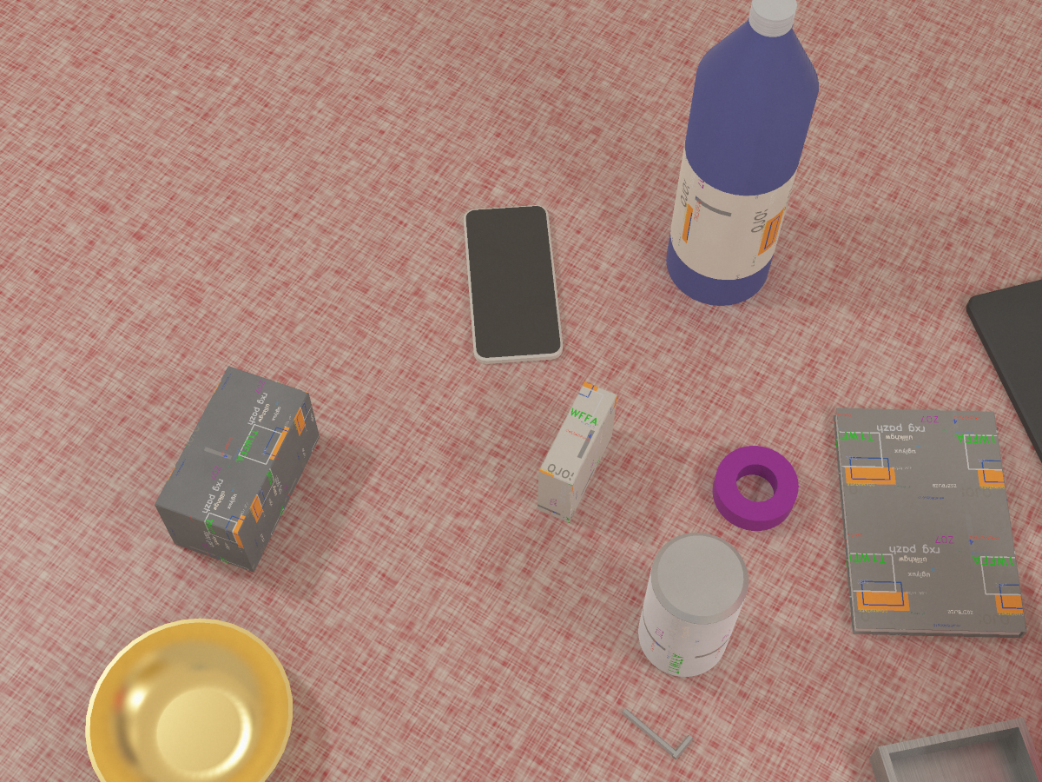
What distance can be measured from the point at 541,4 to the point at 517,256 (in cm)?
29.3

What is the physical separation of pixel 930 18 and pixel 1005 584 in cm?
57.4

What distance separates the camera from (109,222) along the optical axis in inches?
50.33

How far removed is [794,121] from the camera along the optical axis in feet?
3.41

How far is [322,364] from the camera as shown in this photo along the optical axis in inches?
47.70

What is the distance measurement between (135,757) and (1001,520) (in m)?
0.67

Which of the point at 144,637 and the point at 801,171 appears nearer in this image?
the point at 144,637

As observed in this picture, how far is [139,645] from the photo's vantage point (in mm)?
1060

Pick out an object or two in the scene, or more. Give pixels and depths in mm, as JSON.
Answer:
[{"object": "phone", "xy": [512, 285], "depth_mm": 1240}, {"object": "hex key", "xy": [658, 738], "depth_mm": 1060}]

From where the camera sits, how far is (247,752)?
41.44 inches

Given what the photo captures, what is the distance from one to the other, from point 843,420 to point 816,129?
30.3 centimetres

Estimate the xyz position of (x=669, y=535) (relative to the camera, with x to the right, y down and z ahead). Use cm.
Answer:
(11.4, 11.2, 114.0)

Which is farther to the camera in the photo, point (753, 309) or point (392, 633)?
point (753, 309)

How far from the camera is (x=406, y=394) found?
1198 millimetres

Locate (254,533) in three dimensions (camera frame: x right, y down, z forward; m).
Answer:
(-0.197, 0.106, 1.095)

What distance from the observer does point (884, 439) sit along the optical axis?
1.17m

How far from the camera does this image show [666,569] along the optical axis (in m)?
1.00

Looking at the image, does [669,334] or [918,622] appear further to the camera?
[669,334]
